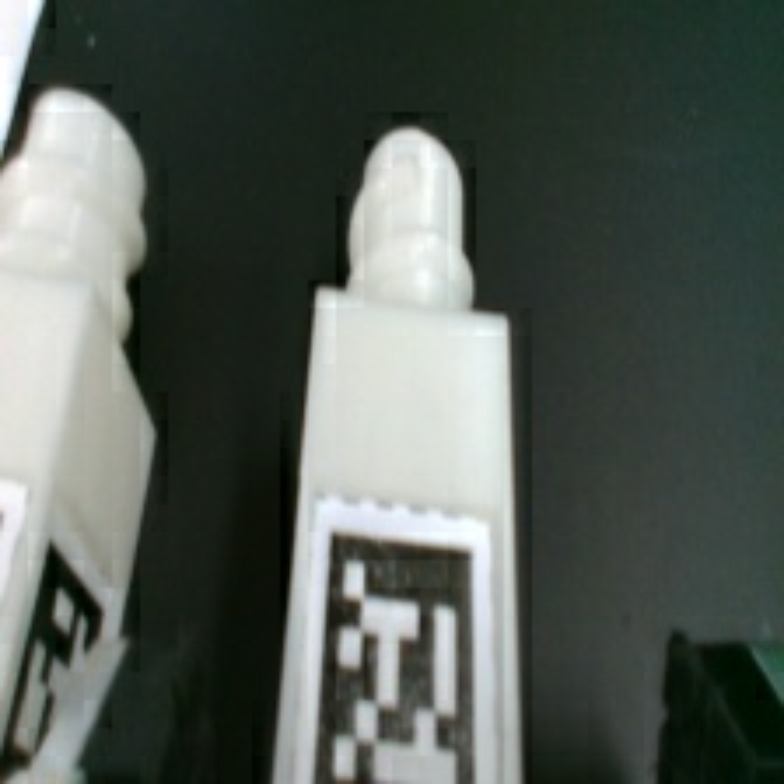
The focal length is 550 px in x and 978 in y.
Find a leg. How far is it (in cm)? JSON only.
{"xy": [404, 526], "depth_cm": 7.4}
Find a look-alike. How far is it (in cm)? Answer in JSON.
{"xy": [71, 386], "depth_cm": 7.8}
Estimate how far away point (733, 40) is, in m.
0.152
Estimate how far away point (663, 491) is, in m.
0.113
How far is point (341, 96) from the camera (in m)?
0.137
